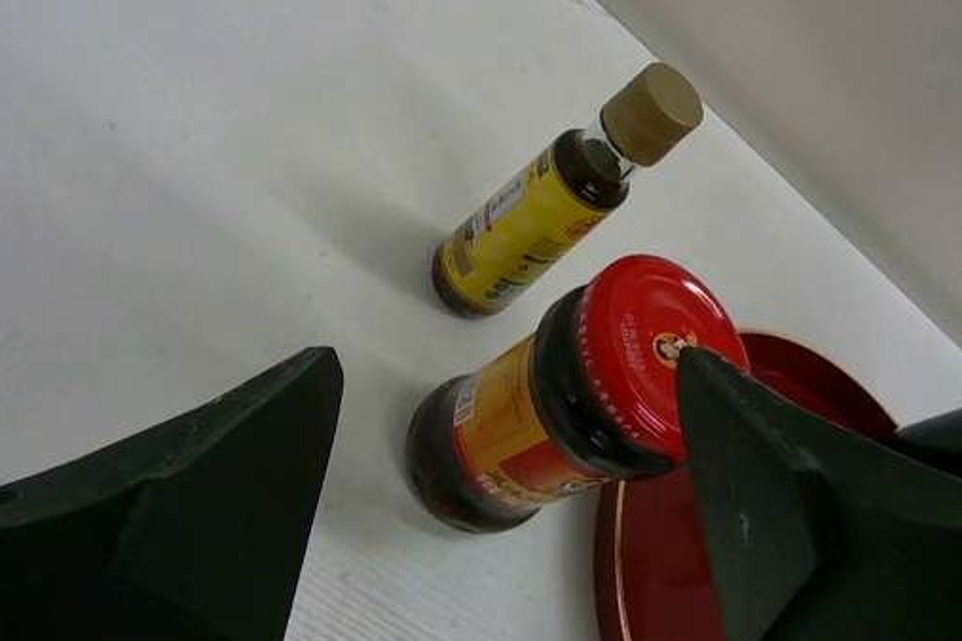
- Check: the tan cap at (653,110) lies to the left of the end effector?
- no
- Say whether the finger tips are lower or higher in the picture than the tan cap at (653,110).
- lower
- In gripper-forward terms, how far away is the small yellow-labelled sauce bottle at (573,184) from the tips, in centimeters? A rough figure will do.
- 13 cm
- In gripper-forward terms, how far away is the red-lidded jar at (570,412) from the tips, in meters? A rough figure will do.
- 0.03 m
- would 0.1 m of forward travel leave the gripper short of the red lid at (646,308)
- no
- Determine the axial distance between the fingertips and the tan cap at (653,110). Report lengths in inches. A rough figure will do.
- 5 in
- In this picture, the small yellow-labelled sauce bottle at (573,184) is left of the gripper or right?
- right
